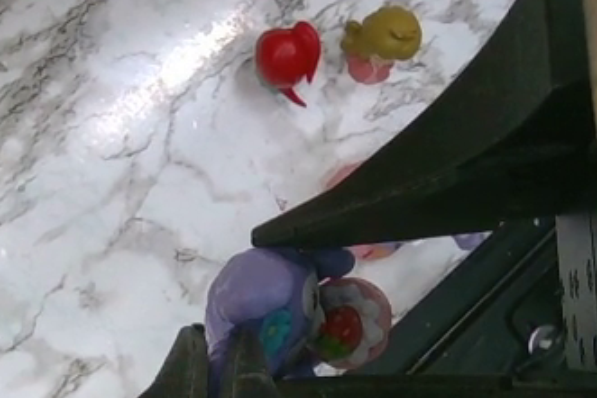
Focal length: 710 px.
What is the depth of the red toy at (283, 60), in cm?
39.7
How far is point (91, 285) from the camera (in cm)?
41.5
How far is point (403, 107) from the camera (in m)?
0.465
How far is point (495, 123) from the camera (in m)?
0.118
